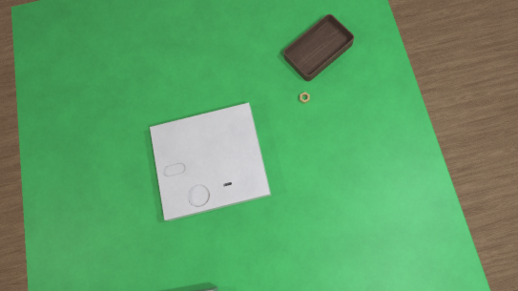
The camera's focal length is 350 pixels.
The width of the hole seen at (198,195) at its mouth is 4.2 centimetres.
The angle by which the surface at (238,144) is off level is 0 deg.
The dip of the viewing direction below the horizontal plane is 75 deg.
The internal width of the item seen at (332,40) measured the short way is 7.5 centimetres.
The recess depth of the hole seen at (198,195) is 0.7 centimetres.
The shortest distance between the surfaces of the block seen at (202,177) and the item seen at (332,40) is 12.3 centimetres.
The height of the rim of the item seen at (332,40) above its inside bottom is 2.3 centimetres.
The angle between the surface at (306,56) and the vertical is 90 deg.
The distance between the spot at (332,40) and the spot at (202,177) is 39.4 centimetres.
